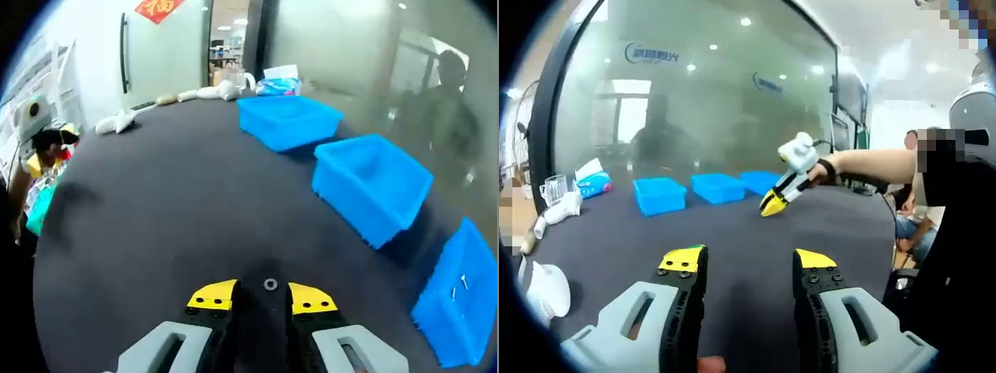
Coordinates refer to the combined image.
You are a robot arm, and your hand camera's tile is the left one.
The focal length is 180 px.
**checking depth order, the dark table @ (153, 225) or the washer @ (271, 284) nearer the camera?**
The washer.

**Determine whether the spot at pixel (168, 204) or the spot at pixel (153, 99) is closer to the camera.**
The spot at pixel (168, 204).

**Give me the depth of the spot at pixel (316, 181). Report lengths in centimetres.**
19.4 cm.

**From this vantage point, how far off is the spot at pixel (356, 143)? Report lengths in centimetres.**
20.7 cm.

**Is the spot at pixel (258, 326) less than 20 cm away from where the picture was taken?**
Yes.

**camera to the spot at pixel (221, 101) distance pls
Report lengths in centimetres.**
46.9 cm.

